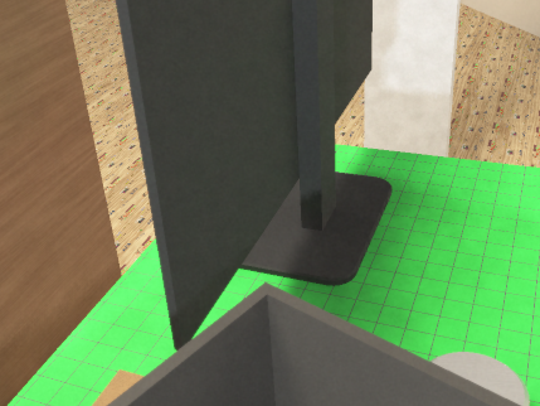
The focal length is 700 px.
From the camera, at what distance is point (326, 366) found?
0.452m

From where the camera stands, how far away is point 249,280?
29.51 inches

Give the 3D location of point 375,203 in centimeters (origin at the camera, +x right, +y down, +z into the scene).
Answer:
(12.6, 0.1, 84.6)

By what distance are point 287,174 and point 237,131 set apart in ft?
0.507

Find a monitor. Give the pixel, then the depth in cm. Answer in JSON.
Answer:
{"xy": [246, 77], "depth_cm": 59.9}

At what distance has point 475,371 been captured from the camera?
0.577m

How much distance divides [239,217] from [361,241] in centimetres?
20.0

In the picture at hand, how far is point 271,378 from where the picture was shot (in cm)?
49.8

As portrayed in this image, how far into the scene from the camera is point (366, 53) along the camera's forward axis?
1001 millimetres

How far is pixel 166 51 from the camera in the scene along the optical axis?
46.4 centimetres

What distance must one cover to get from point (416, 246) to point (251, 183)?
0.236 m

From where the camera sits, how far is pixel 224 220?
59.9cm

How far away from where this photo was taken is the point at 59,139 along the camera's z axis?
43.24 inches

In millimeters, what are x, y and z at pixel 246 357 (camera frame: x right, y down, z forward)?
(-16, 101, 464)
